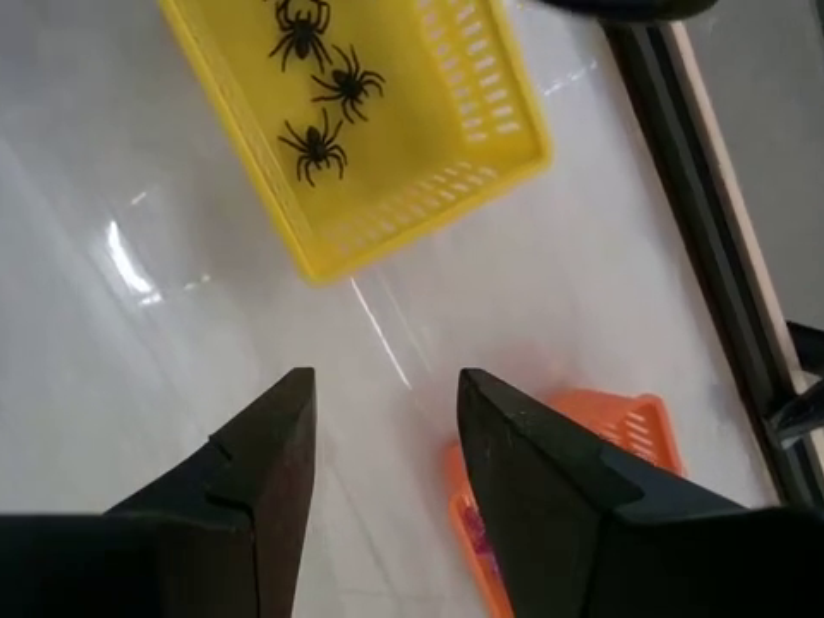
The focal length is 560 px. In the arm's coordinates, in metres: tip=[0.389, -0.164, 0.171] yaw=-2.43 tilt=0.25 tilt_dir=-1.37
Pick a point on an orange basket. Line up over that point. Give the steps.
Orange basket: at (632, 421)
Where the gripper would land: (328, 294)
Gap right in the picture: about 0.152 m
Gap up in the picture: about -0.064 m
Picture right, in the arm's axes = (cos(yaw), sin(yaw)) = (cos(-2.43), sin(-2.43)) = (-0.757, -0.653)
Picture up, in the arm's axes = (-sin(yaw), cos(yaw)) = (0.653, -0.757)
Move = gap right * picture right + gap up * picture up = 0.152 * (-0.757, -0.653) + (-0.064) * (0.653, -0.757) = (-0.157, -0.051) m
New position = tip + move = (0.389, -0.164) + (-0.157, -0.051) = (0.232, -0.215) m
Length of the move = sqrt((-0.157)^2 + (-0.051)^2) = 0.165 m
Lined up to begin with (within 0.02 m)? 0.165 >= 0.02, so no
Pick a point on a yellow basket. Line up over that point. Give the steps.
Yellow basket: at (448, 143)
Where the gripper would land: (328, 294)
Gap right in the picture: about 0.058 m
Gap up in the picture: about 0.073 m
Picture right, in the arm's axes = (cos(yaw), sin(yaw)) = (cos(-2.43), sin(-2.43)) = (-0.757, -0.653)
Picture up, in the arm's axes = (-sin(yaw), cos(yaw)) = (0.653, -0.757)
Move = gap right * picture right + gap up * picture up = 0.058 * (-0.757, -0.653) + 0.073 * (0.653, -0.757) = (0.004, -0.093) m
New position = tip + move = (0.389, -0.164) + (0.004, -0.093) = (0.393, -0.257) m
Length of the move = sqrt(0.004^2 + (-0.093)^2) = 0.093 m
Lined up to begin with (within 0.02 m)? 0.093 >= 0.02, so no
